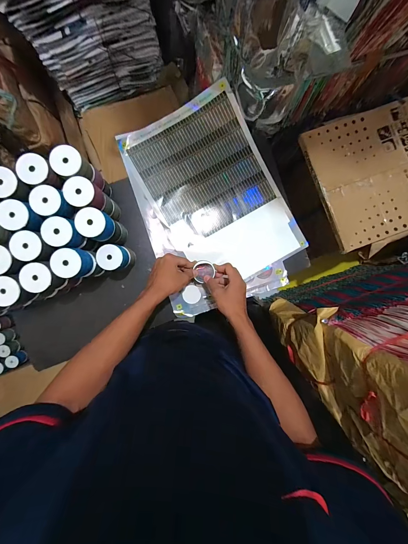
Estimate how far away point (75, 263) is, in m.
0.45
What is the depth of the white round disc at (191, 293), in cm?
64.4
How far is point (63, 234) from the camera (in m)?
0.44
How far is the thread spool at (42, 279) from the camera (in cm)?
47.2
